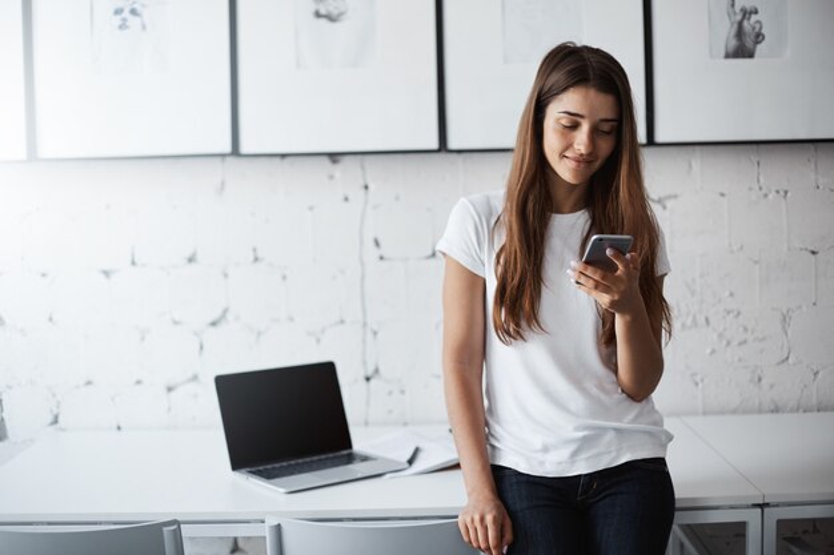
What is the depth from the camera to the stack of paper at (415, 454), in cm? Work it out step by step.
Edge pixels: (360, 449), (452, 437)
Real span parallel to the image plane ≈ 18.6 cm
Apparent span = √((452 - 360)² + (449 - 437)²) = 93 px
Focal length ≈ 930 px
Depth = focal length · real span / apparent span = 930 · 18.6 / 93 = 186.0 cm
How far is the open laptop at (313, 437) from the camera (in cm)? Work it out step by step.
Edge pixels: (214, 379), (406, 466)
Real span parallel to the image plane ≈ 41.7 cm
Apparent span = √((406 - 214)² + (466 - 379)²) = 211 px
Depth = focal length · real span / apparent span = 930 · 41.7 / 211 = 183.8 cm
